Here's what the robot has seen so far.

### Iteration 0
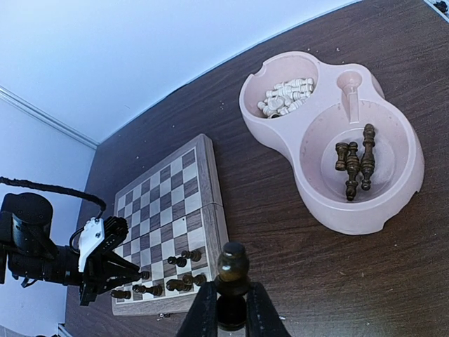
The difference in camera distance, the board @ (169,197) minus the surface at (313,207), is sixteen centimetres.

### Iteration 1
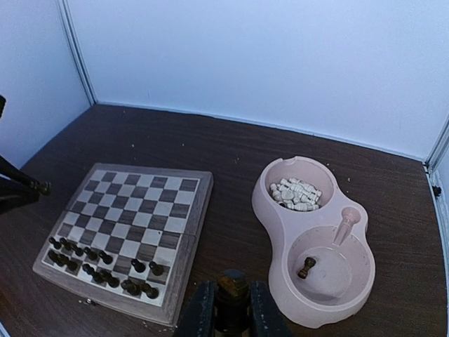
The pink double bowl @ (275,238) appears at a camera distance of thirty-five centimetres.
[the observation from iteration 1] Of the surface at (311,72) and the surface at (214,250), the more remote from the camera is the surface at (311,72).

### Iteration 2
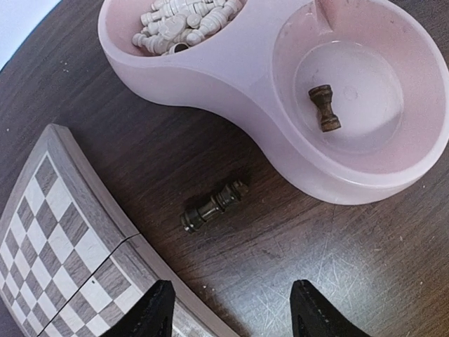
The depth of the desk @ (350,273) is sixteen centimetres.
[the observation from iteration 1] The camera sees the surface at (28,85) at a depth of fifty-six centimetres.
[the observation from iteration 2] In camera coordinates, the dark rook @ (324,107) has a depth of fifteen centimetres.
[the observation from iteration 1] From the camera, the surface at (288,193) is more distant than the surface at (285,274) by twelve centimetres.
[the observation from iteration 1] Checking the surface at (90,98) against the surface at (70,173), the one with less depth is the surface at (70,173).
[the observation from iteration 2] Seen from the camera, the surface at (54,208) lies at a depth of eighteen centimetres.
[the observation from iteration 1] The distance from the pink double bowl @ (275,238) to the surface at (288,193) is eight centimetres.
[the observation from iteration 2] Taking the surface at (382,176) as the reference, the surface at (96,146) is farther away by nine centimetres.
